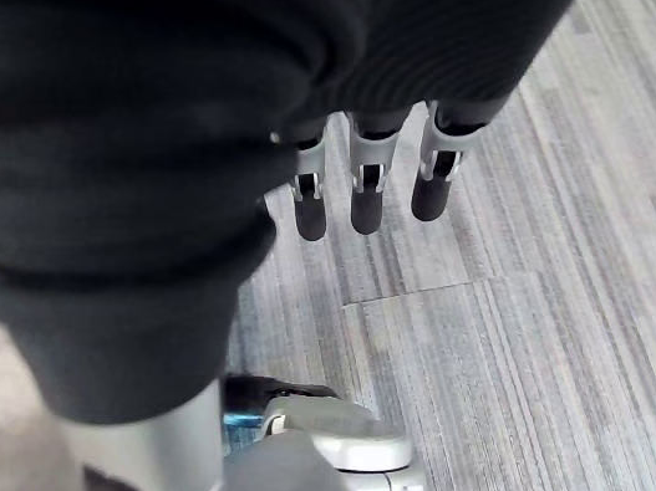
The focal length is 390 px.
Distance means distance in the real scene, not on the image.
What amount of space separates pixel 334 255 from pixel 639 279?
41.3 cm

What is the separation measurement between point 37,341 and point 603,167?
732 millimetres

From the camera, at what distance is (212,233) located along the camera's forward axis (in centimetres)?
6.2

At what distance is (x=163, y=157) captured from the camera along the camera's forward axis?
0.053 m

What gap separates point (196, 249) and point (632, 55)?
862 millimetres

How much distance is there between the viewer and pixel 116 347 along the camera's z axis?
6.0cm

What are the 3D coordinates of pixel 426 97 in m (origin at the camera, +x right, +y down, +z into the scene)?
(0.022, -0.034, 0.095)

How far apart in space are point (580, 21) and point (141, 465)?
87.9cm

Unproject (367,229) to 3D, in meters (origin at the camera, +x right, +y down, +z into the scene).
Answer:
(0.020, -0.008, 0.206)

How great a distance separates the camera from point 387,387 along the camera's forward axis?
20.03 inches

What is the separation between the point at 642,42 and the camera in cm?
70.0

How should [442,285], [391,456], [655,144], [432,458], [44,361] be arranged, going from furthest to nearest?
[655,144] → [442,285] → [432,458] → [391,456] → [44,361]

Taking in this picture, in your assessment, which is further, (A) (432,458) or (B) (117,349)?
(A) (432,458)

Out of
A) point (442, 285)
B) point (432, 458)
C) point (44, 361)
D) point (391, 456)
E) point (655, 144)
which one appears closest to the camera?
point (44, 361)

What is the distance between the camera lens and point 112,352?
60mm

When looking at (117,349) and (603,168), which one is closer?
(117,349)

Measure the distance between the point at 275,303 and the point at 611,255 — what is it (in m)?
0.470

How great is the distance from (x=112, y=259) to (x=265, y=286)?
497 mm

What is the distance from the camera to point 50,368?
0.199ft

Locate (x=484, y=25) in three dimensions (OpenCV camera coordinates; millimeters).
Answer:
(28, -39, 76)

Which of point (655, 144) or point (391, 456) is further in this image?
point (655, 144)

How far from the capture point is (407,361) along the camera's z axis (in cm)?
52.1

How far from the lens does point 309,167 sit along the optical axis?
16.1 cm
